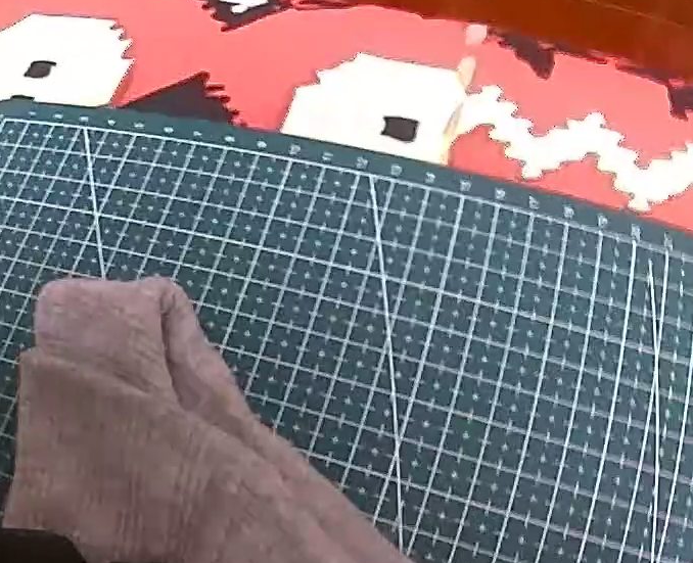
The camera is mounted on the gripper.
[request] Compute the depth of the mat near (518, 360) in camera coordinates.
[reply] 19.1cm
[request] Compute the depth of the spot at pixel (100, 116) in camera coordinates.
[reply] 23.6cm
[request] Compute the depth of the spot at pixel (494, 47) in camera coordinates.
[reply] 24.2cm
[request] Compute the depth of the spot at pixel (683, 508) in camera coordinates.
[reply] 17.1cm
[request] Compute the depth of the spot at pixel (223, 536) in camera coordinates.
[reply] 15.4cm
[request] Compute the depth of the spot at pixel (156, 28) in camera coordinates.
[reply] 25.8cm
